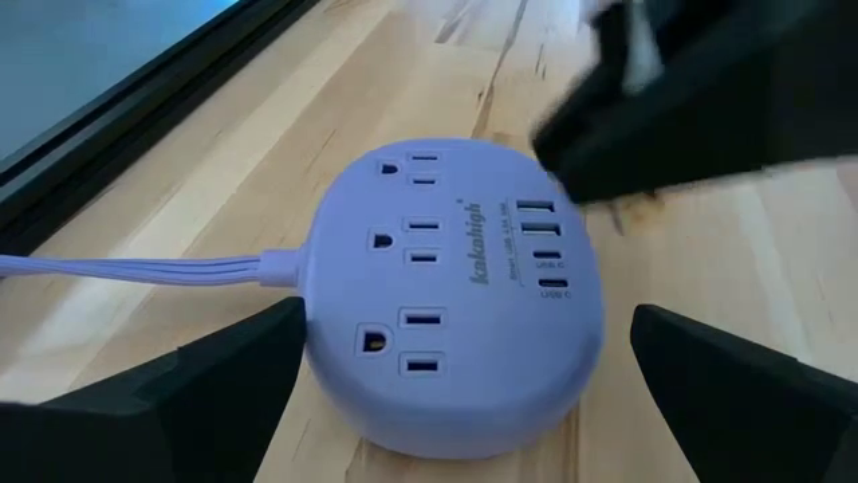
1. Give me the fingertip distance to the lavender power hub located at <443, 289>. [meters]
Approximately 0.012 m
